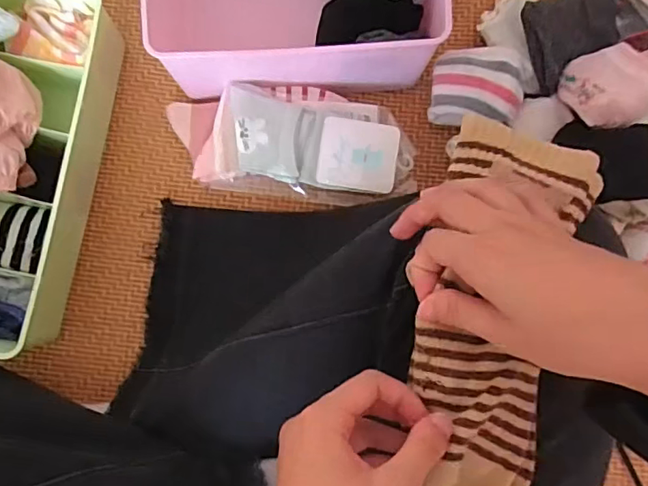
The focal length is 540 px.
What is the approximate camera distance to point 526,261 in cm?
23.5

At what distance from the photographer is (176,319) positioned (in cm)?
47.9

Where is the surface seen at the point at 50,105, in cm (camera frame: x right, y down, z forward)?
(-23.9, -12.0, 45.9)

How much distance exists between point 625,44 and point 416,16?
0.179 metres

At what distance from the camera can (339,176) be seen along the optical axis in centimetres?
47.0

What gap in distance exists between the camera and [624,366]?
0.216 m

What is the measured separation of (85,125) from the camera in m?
0.446

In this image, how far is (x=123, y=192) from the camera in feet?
1.639

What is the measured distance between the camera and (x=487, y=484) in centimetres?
28.8

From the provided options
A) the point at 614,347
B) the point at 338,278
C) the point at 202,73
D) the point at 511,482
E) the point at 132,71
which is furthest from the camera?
the point at 132,71

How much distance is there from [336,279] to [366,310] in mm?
38

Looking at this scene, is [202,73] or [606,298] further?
[202,73]

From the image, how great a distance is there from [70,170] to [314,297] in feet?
0.751

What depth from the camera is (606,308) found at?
0.218 metres

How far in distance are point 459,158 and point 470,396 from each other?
0.450ft

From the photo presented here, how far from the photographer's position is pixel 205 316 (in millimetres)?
484

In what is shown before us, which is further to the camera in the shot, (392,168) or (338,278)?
(392,168)

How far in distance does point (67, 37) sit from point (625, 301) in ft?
1.541

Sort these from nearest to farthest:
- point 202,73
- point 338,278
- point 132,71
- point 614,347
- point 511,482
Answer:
point 614,347 < point 511,482 < point 338,278 < point 202,73 < point 132,71

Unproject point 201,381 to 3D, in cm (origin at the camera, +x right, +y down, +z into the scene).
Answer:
(-9.7, 11.0, 42.1)

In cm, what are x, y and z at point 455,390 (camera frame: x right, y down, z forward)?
(6.8, 7.6, 27.9)

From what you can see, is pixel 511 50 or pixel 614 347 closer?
pixel 614 347

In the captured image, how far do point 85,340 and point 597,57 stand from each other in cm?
51.8
